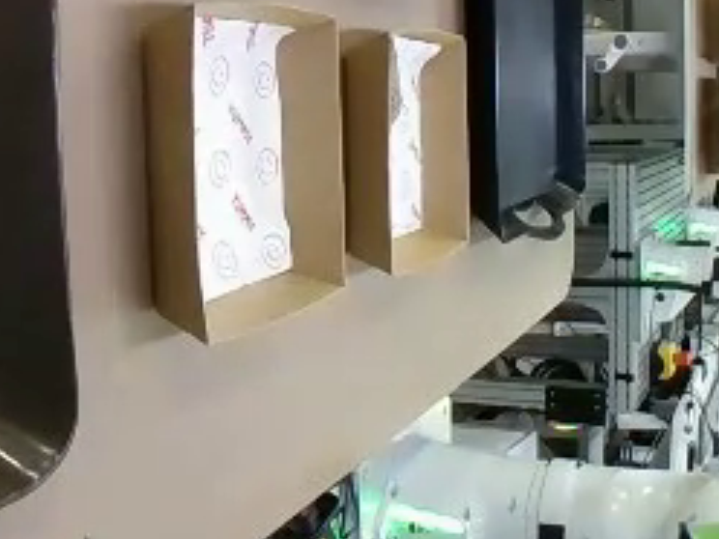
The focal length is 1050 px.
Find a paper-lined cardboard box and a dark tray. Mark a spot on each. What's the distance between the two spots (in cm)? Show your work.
Paper-lined cardboard box: pixel (189, 97), depth: about 41.8 cm
Dark tray: pixel (526, 24), depth: about 92.1 cm
Difference in the image plane: about 21.7 cm
Depth difference = 92.1 - 41.8 = 50.3 cm
Straight-line distance = sqrt(difference in the image plane^2 + depth difference^2) = sqrt(21.7^2 + 50.3^2) = 54.8 cm
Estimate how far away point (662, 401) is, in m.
2.53
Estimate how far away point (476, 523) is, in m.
0.98
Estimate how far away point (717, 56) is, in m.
2.30
